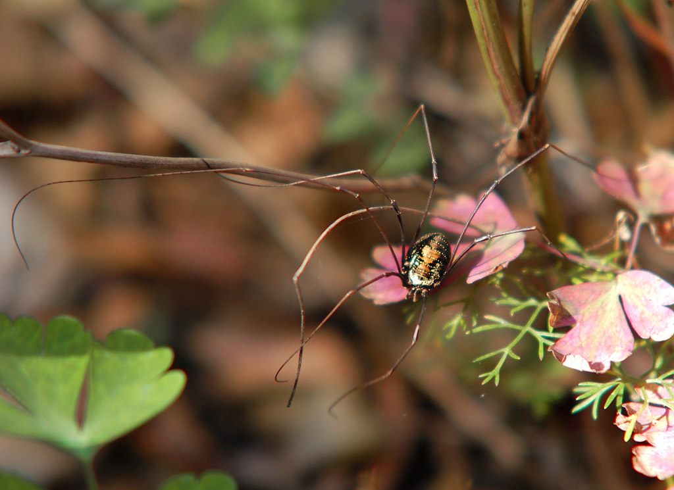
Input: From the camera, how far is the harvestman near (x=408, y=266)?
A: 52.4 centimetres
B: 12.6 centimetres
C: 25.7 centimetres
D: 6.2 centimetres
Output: D
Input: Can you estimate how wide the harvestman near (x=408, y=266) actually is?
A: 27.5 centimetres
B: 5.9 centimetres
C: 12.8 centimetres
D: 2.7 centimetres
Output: D
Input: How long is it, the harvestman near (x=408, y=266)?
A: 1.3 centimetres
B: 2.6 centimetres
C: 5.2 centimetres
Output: C
